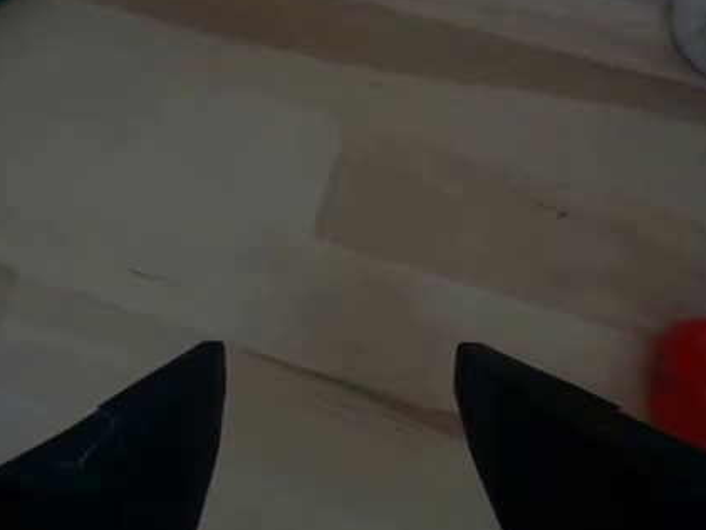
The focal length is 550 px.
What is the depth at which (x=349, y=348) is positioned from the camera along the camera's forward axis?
0.199m

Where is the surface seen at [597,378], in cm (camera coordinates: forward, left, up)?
(19.9, -8.5, -4.0)

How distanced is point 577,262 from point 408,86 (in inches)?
3.48

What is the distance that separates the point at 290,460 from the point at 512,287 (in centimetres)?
10.1

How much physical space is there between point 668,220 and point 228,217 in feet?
0.516

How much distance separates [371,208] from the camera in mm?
203

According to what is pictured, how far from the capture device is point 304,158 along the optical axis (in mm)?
204

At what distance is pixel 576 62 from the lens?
0.208 m

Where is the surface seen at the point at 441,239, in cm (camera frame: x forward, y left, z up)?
(20.2, -3.2, 0.9)

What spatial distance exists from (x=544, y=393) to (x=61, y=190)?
0.191 meters

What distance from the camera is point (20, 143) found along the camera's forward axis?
0.666 ft

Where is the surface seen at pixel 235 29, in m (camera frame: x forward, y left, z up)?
(0.208, 0.046, 0.092)

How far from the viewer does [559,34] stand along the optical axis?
209mm

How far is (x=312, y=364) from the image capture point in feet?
0.649

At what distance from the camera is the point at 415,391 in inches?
7.79

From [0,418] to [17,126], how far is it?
11.5cm

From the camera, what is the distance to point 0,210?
20.1 centimetres

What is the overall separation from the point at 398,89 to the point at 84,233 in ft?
0.432
